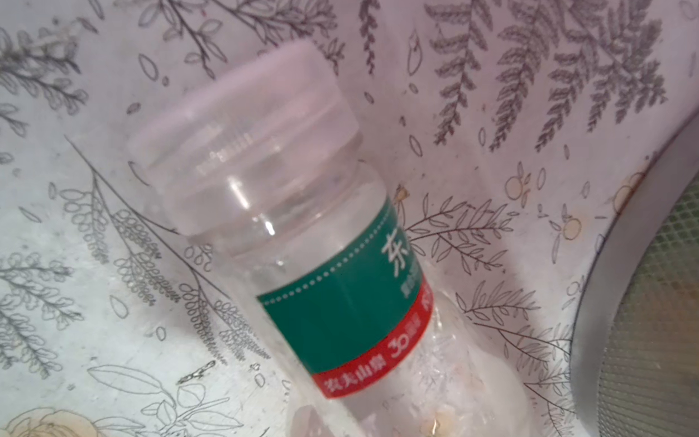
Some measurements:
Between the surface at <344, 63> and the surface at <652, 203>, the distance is 0.111m.
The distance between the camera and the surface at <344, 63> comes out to 0.103m.
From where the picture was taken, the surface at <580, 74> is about 0.119m away.
